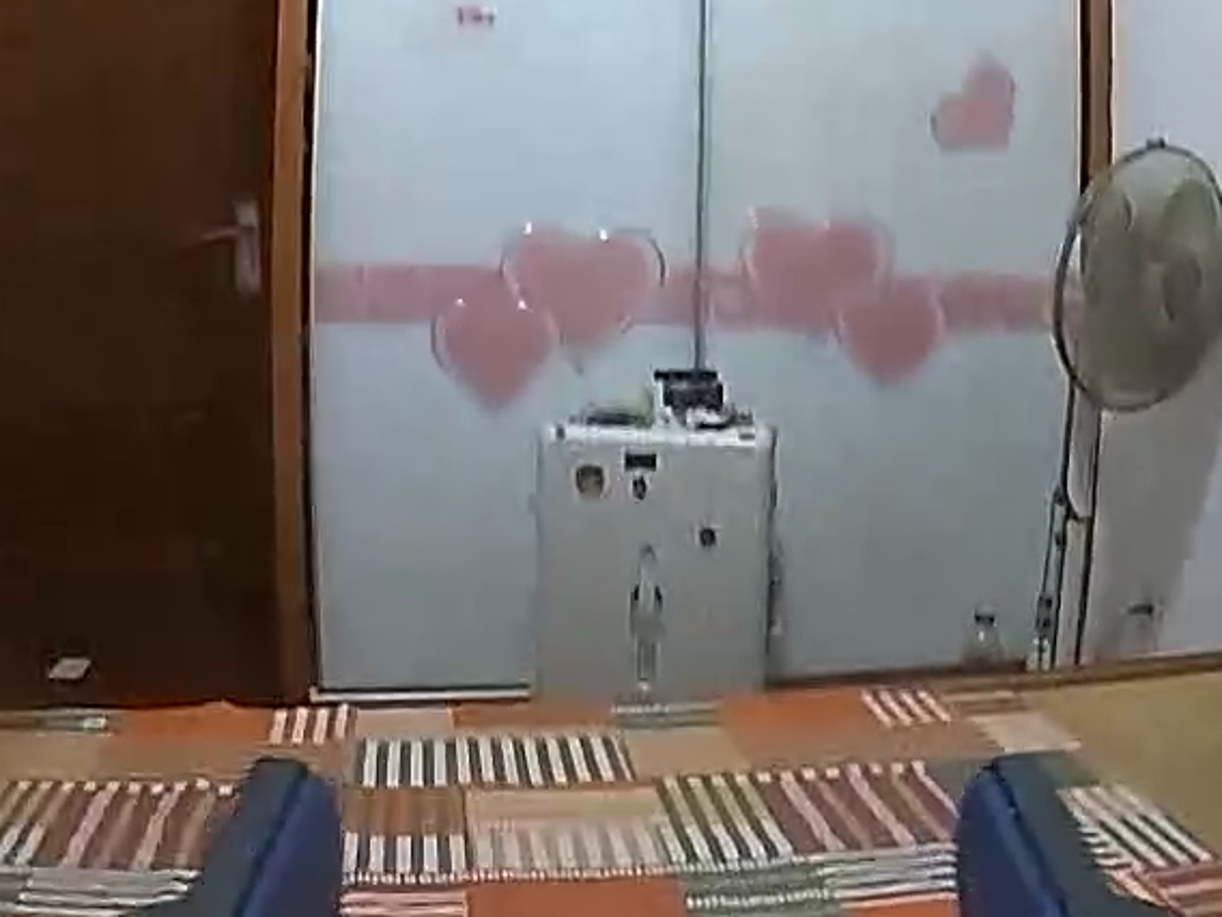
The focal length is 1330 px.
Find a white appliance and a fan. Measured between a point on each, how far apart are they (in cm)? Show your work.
White appliance: at (646, 511), depth ≈ 200.4 cm
Fan: at (1147, 259), depth ≈ 194.6 cm
Difference across the image ≈ 87.0 cm
Depth difference = 200.4 - 194.6 = 5.8 cm
Distance = sqrt(difference across the image^2 + depth difference^2) = sqrt(87.0^2 + 5.8^2) = 87.2 cm
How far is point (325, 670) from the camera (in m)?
2.324
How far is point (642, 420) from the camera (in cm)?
207.0
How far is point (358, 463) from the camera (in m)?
2.299
